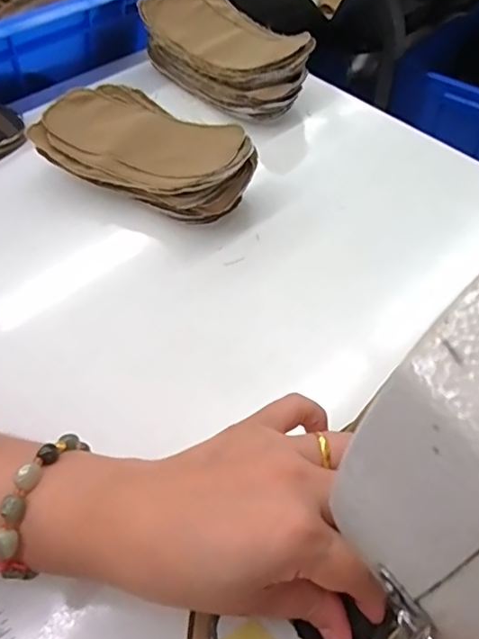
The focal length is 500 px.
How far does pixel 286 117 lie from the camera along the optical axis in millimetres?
502

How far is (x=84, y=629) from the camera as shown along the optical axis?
0.833 ft

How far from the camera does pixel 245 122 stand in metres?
0.498

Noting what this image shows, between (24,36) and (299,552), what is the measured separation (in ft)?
1.786

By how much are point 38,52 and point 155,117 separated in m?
0.187

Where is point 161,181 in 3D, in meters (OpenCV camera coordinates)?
(-0.063, -0.113, 0.413)

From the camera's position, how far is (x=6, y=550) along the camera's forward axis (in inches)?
8.57

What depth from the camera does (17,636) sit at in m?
0.253

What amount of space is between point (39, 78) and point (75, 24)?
0.241 feet

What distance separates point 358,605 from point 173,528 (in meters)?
0.100

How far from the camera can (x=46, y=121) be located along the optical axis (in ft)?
1.490

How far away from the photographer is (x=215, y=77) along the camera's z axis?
1.676ft

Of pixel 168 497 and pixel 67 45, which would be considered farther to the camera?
pixel 67 45

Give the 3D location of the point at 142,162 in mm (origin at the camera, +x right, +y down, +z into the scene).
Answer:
(-82, -134, 431)

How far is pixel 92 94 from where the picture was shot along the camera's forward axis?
476 millimetres

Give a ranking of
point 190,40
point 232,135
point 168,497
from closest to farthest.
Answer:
point 168,497 → point 232,135 → point 190,40

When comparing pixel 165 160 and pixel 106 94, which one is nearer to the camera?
pixel 165 160

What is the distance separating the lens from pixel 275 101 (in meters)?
0.486

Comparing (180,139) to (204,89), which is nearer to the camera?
(180,139)

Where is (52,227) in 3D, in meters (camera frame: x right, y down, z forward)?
(-0.180, -0.089, 0.488)

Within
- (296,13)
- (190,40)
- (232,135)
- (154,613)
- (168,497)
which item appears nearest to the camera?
(168,497)

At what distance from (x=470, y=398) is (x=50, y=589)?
0.264 m

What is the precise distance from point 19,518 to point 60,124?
0.357m
